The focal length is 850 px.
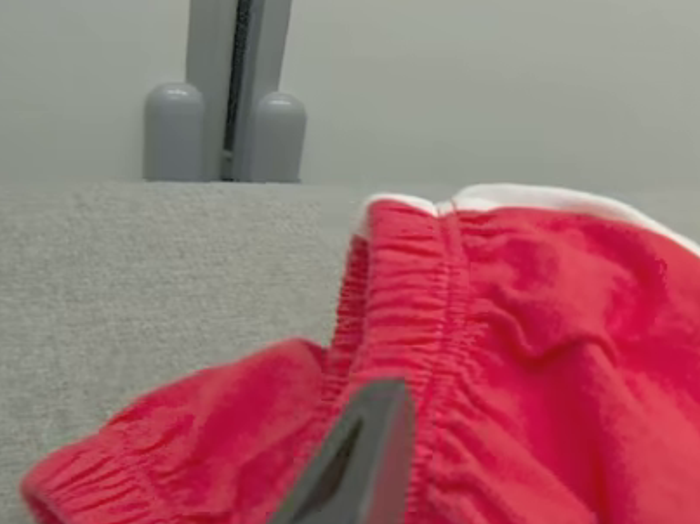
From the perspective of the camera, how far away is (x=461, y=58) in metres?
0.70

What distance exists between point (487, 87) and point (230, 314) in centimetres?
48.9

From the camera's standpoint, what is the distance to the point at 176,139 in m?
0.68

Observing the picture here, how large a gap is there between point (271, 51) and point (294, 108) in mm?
48

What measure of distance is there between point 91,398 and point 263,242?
0.10m

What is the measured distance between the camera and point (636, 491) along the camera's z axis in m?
0.12

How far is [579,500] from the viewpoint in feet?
0.41

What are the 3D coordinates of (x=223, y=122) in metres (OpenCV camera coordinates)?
(-0.088, -0.102, 0.692)

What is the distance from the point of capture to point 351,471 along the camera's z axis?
92 millimetres

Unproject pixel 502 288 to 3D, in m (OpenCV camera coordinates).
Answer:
(0.027, 0.005, 0.154)

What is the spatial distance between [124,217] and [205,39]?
341 mm

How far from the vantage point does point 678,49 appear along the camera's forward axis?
0.76 m

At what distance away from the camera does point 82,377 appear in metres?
0.26

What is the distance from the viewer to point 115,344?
0.27 m

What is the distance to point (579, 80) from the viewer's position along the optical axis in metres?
0.75

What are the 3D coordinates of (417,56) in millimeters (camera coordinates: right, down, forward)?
(54, -160, 693)
